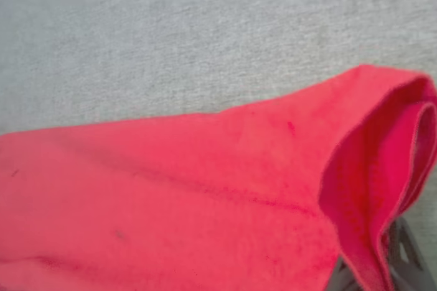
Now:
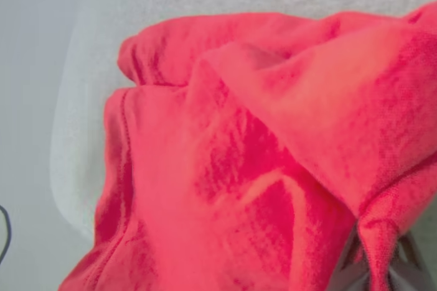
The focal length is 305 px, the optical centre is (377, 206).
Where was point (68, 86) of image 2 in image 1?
out of view
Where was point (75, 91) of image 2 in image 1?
out of view
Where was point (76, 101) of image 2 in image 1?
out of view
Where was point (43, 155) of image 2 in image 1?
out of view
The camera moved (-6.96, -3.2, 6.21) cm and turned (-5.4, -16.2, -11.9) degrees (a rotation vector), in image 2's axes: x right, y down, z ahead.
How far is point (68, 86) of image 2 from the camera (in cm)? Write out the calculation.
Match in image 1: out of view, so can't triangulate
Estimated depth ≈ 35.0 cm
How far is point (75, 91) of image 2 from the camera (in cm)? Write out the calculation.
Match in image 1: out of view, so can't triangulate
Estimated depth ≈ 33.2 cm
